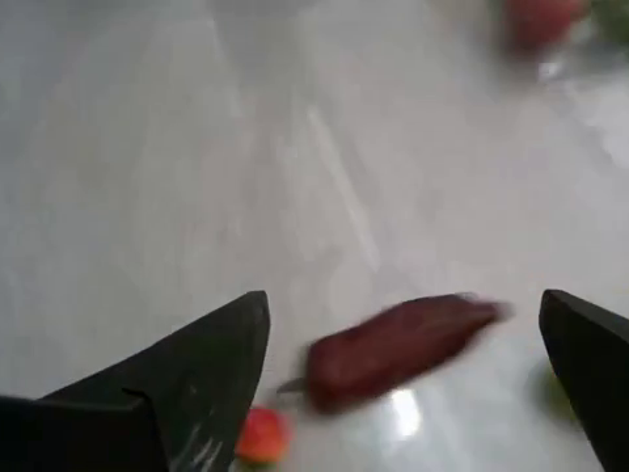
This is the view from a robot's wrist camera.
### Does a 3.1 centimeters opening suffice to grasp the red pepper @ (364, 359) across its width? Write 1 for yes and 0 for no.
0

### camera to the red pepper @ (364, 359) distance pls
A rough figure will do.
About 22 centimeters

